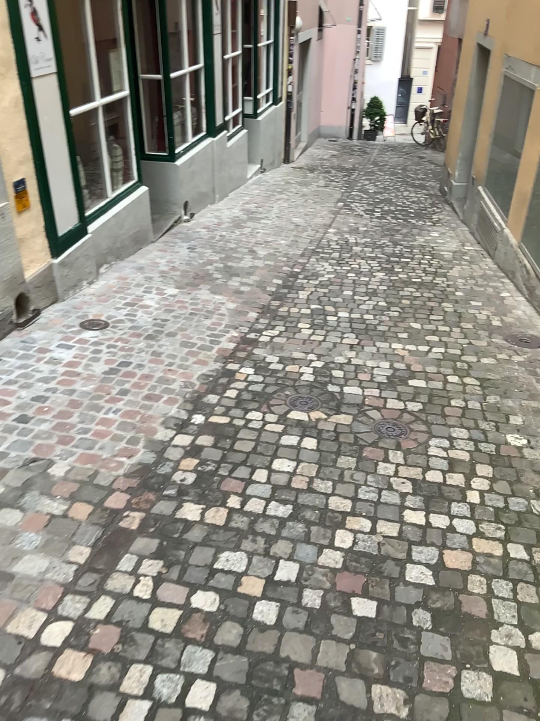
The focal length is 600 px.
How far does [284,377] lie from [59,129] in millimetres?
2187

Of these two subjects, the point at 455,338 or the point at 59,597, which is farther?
the point at 455,338

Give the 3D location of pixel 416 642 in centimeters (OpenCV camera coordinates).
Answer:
(45, 89, 185)

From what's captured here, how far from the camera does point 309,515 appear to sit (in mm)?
2373

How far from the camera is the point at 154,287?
4660mm

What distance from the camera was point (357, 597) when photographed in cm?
200

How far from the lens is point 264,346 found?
12.6 ft

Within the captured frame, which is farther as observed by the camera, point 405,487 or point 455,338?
point 455,338

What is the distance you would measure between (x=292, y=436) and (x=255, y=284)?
2.25 metres

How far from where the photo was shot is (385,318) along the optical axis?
14.3 feet

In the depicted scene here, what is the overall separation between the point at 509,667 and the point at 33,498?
1784 mm

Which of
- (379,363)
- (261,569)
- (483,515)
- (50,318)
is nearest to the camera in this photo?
(261,569)

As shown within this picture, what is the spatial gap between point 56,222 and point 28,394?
1395 mm

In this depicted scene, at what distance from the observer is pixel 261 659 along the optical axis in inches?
69.9

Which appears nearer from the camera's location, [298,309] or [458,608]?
[458,608]

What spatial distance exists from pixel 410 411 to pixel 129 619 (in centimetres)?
180

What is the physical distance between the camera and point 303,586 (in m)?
2.04

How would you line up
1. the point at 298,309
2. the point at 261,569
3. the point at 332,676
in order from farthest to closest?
the point at 298,309 → the point at 261,569 → the point at 332,676

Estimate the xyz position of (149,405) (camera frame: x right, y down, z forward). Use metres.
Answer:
(-0.62, 0.27, 3.08)

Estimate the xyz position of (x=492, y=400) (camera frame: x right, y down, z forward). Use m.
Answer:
(1.22, 0.26, 3.26)

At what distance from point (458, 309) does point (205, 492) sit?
281 centimetres

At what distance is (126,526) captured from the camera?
7.44 feet

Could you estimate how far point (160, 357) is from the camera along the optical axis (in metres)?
3.58
